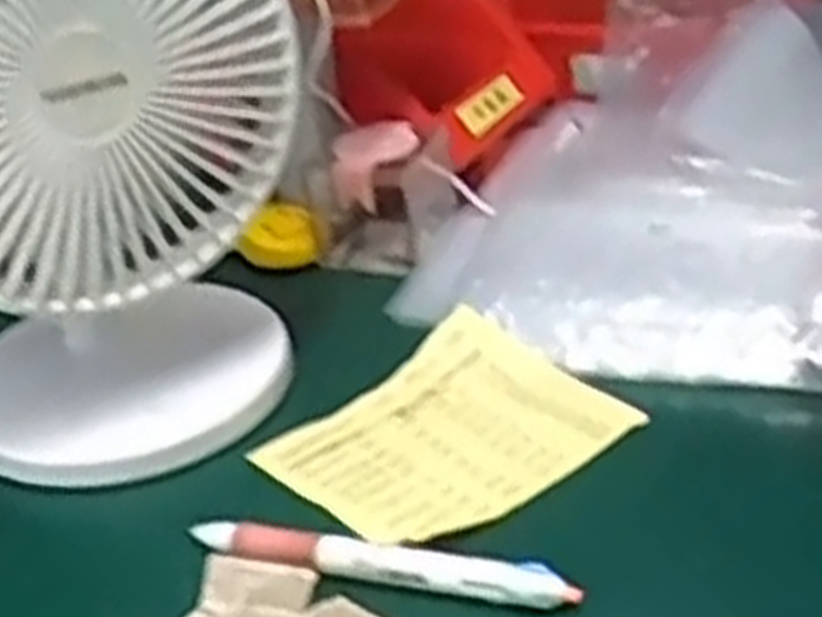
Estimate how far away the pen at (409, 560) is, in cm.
47.9
